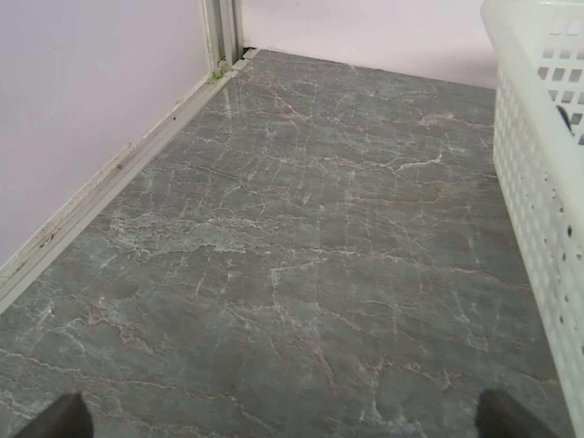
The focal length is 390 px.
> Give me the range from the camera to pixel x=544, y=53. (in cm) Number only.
26.6
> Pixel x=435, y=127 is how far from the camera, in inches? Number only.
13.1
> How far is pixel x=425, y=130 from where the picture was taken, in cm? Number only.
33.0
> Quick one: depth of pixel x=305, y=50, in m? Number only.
0.461
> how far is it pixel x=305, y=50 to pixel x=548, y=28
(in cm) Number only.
26.4
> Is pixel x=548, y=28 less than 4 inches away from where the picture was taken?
no
